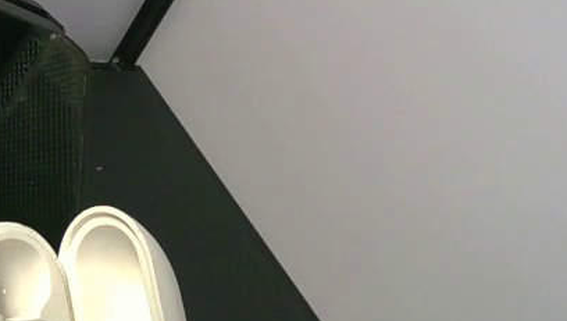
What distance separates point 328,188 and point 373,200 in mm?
63

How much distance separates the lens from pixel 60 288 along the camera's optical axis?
103 millimetres

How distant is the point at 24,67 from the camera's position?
0.407 feet

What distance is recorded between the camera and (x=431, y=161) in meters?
0.710

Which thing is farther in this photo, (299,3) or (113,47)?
(113,47)

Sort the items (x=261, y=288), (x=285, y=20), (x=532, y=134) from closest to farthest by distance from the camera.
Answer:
(x=532, y=134) → (x=261, y=288) → (x=285, y=20)

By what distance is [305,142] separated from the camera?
0.805 metres

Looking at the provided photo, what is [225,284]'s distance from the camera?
0.719 m

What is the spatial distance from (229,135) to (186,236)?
0.200 meters

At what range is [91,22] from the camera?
898mm

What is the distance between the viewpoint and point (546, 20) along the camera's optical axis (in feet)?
2.073

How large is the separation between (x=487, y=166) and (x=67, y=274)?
622 millimetres

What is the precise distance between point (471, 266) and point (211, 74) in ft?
1.444

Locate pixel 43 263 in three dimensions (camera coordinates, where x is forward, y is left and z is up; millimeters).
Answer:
(103, 43, -18)

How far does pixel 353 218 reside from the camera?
0.771 meters

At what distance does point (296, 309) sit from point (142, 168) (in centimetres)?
26.5

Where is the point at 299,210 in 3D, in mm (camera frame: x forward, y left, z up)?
(818, -18, -66)

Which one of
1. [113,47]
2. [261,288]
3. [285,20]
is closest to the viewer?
[261,288]

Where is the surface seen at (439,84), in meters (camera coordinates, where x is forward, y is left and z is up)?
(0.698, -0.169, 0.085)

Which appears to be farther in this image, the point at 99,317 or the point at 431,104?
the point at 431,104

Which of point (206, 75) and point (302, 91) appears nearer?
point (302, 91)

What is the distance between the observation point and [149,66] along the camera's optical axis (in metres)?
0.978

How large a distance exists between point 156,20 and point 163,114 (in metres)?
0.167
